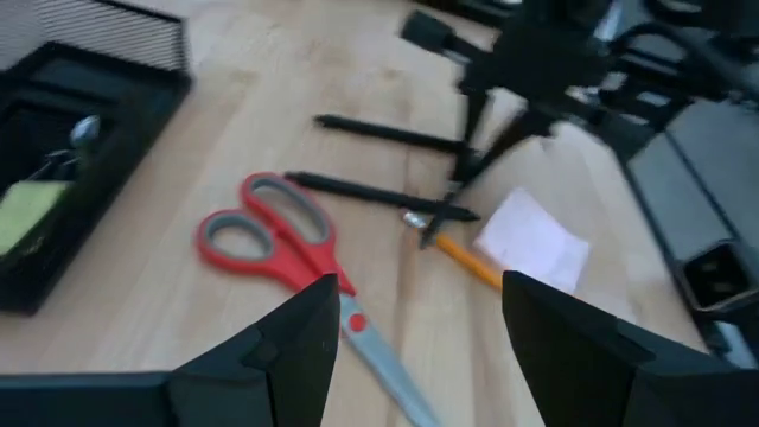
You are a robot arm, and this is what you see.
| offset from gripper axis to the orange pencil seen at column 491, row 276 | Right 6.0 centimetres / down 6.6 centimetres. |
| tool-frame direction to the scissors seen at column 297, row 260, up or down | Down. |
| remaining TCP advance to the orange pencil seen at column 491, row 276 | 12.6 centimetres. |
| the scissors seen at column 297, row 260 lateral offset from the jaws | Left 5.9 centimetres. |
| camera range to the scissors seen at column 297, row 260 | 21.7 centimetres. |
